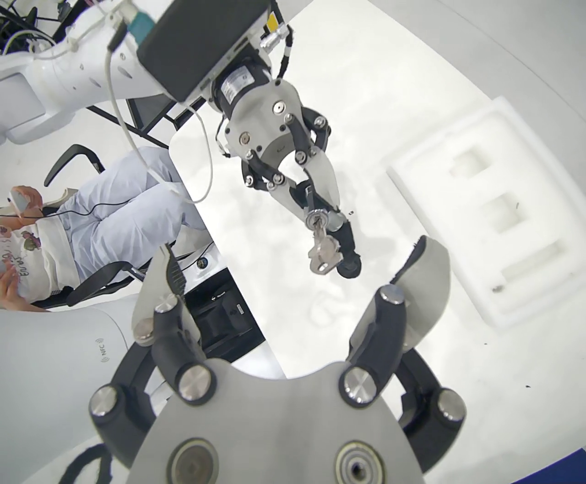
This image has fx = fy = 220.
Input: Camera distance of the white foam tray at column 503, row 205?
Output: 0.323 m
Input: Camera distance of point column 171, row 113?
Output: 1.422 m
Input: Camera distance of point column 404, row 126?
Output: 0.407 m
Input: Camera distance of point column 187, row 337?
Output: 0.077 m
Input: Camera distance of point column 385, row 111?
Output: 0.420 m
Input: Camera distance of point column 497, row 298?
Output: 0.314 m
